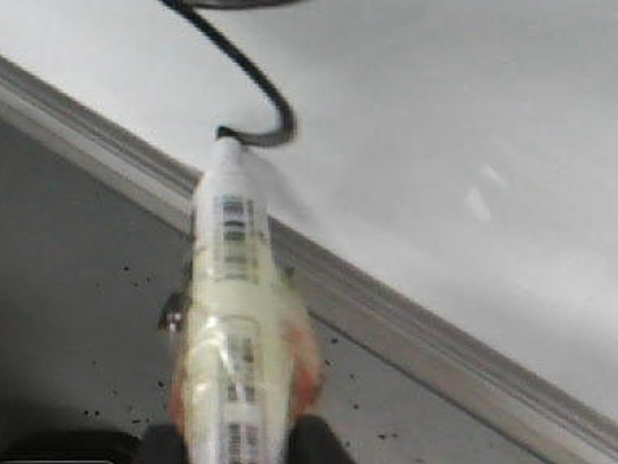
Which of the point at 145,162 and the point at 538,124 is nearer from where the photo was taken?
the point at 538,124

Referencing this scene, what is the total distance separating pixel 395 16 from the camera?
0.434 feet

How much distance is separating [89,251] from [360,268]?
93.4 centimetres

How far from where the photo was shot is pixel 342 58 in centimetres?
14.3

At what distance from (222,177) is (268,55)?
2.5 centimetres

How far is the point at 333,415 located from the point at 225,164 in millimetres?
883

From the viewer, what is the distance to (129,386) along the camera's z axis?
3.352 feet

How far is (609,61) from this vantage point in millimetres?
121

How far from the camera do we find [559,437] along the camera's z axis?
0.17 m

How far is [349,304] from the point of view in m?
0.18

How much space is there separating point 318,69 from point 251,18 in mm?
16

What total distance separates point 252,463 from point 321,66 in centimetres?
7.7

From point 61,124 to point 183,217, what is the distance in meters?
0.04

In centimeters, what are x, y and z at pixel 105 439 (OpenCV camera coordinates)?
(-26.3, 26.8, 99.1)

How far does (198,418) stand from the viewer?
10.6cm

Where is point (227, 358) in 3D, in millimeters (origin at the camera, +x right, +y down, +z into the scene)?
(-12, 18, 113)

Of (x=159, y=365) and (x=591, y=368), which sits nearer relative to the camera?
(x=591, y=368)

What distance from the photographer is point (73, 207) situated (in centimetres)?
106.8

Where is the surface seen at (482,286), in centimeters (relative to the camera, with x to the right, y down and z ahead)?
(3.5, 1.1, 16.2)

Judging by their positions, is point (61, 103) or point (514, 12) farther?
point (61, 103)

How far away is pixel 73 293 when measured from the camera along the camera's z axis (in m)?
1.05

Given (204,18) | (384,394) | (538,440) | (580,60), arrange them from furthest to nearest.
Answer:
(384,394)
(538,440)
(204,18)
(580,60)

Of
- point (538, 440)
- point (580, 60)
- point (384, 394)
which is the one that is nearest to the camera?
point (580, 60)
